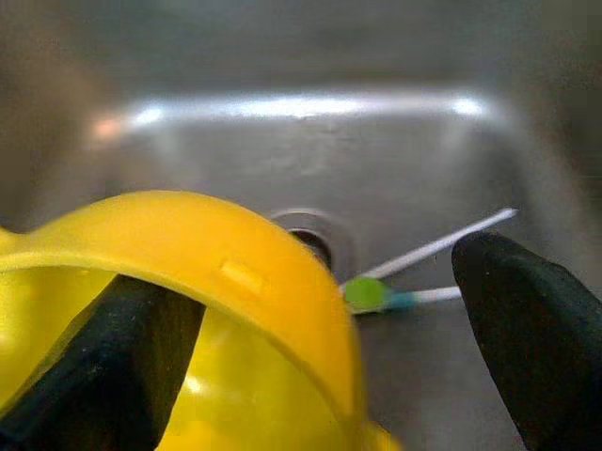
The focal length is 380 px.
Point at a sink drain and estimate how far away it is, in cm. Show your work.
Pixel: (324, 237)
Opposite edges: (293, 209), (354, 266)
Size in pixels = √((354 - 293)² + (266 - 209)²) = 83 px
Physical size ≈ 6.2 cm
Depth = focal length × physical size / size in pixels = 380 × 6.2 / 83 = 28.4 cm
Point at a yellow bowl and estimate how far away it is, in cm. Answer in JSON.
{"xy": [249, 378], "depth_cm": 12.7}
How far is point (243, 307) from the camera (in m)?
0.062
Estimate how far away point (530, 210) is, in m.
0.262
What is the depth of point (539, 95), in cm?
25.7
